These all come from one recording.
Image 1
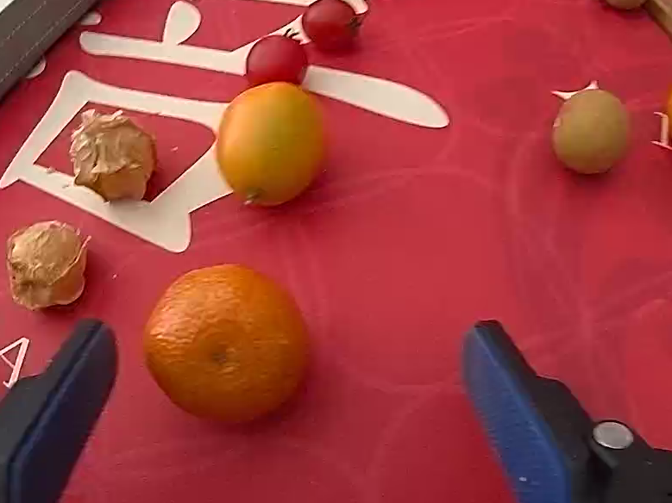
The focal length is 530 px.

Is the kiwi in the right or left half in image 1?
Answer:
right
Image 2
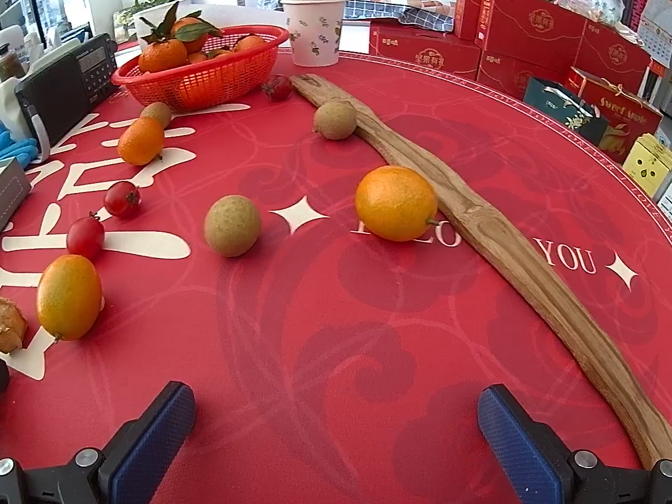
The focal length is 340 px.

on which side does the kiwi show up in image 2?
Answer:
left
